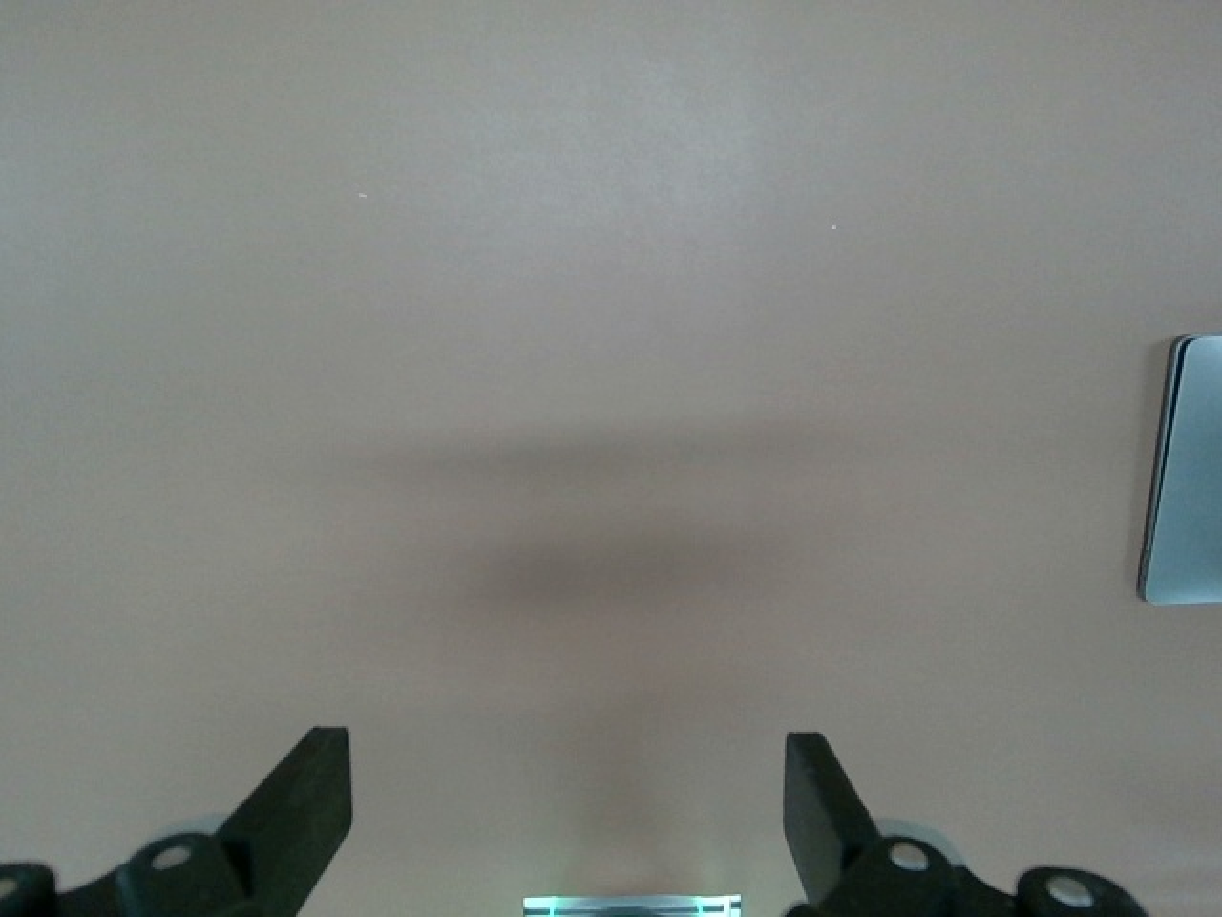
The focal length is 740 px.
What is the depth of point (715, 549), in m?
0.576
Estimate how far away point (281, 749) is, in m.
0.621
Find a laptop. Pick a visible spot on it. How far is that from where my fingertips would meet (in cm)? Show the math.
Where the fingertips would meet: pixel (570, 746), depth: about 16.4 cm
Laptop: pixel (1184, 469), depth: about 55.2 cm
Ahead = object depth - fingertip depth = 55.2 - 16.4 = 38.8 cm
Right of the fingertips: about 43.8 cm
Down from the fingertips: about -6.1 cm
Total distance = sqrt(ahead^2 + right^2 + down^2) = sqrt(38.8^2 + 43.8^2 + (-6.1)^2) = 58.8 cm
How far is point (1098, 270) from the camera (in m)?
0.525
